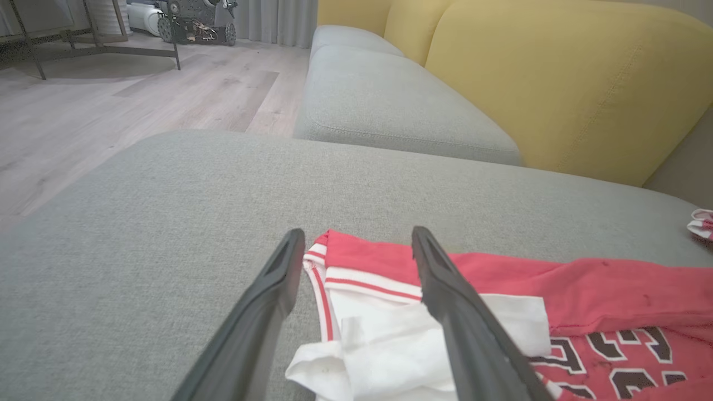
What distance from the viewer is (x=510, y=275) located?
0.737 ft

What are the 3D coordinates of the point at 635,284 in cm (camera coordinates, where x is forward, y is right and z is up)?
(23.4, 25.3, -6.5)

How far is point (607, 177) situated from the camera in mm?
641

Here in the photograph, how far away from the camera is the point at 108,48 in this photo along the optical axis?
5.694 ft

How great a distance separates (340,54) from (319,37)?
34.18 inches

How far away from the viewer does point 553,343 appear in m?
0.198

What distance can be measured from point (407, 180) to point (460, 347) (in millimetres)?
296

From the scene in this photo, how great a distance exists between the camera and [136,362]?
0.153 metres

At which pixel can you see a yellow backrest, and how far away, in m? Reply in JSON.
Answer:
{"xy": [557, 83], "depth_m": 0.634}

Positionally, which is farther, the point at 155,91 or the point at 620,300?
the point at 155,91

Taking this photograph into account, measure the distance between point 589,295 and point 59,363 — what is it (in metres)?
0.380

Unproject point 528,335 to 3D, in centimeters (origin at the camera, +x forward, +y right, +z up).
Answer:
(16.5, 10.7, -7.6)

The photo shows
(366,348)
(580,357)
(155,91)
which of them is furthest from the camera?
(155,91)

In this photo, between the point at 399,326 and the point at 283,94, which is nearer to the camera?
the point at 399,326

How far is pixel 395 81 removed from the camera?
851mm

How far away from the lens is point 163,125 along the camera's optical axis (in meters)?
1.157

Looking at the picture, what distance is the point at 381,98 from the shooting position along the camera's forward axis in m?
0.691

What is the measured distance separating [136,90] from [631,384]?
2010mm
